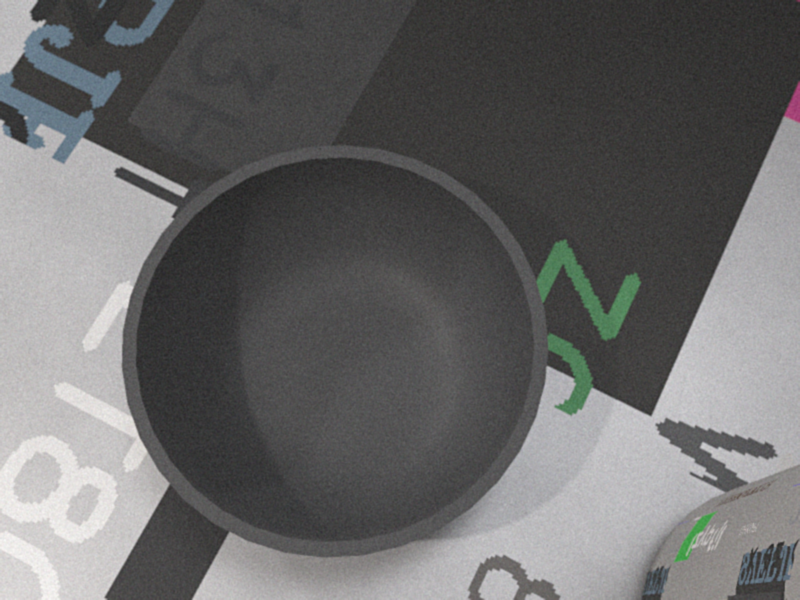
**Question:** Which one is closer up, the spot at (x=214, y=254) or the spot at (x=323, y=13)?
**Answer:** The nearer one is the spot at (x=214, y=254).

**Question:** Does the bowl at (x=334, y=351) fall at a range of less than 53 centimetres from the camera?
**Answer:** yes

**Question:** What's the z-distance of the spot at (x=793, y=335) from the camera? Use cm.
**Answer:** About 25.0 centimetres from the camera.

**Question:** Could you tell me how far apart the spot at (x=323, y=13) and the bowl at (x=334, y=351) really are? Use cm.
**Answer:** Around 9.6 centimetres.

